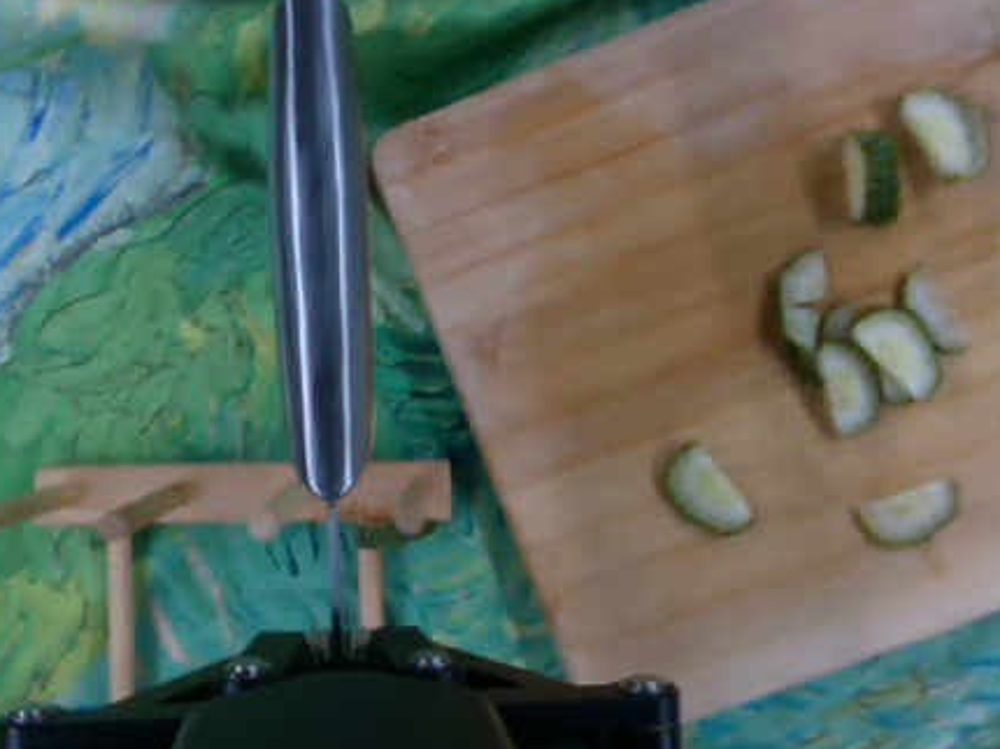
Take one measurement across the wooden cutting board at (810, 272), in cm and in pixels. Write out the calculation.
Actual size ≈ 23.7 cm
Edge pixels: (709, 2), (944, 629)
Size in the image = √((944 - 709)² + (629 - 2)²) = 670 px
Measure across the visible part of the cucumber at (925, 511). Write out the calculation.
Actual size ≈ 3.4 cm
Edge pixels: (864, 532), (959, 500)
Size in the image = √((959 - 864)² + (532 - 500)²) = 100 px
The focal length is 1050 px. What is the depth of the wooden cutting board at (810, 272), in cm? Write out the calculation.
Depth = focal length · actual size / size in the image = 1050 · 23.7 / 670 = 37.1 cm
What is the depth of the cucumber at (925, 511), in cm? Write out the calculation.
Depth = focal length · actual size / size in the image = 1050 · 3.4 / 100 = 35.7 cm
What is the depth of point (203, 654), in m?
0.403
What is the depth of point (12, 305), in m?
0.411
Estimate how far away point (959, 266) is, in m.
0.372
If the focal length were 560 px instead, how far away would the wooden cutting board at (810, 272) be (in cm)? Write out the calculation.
Depth = focal length · actual size / size in the image = 560 · 23.7 / 670 = 19.8 cm
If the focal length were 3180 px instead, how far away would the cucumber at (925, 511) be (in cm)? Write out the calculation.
Depth = focal length · actual size / size in the image = 3180 · 3.4 / 100 = 108.1 cm
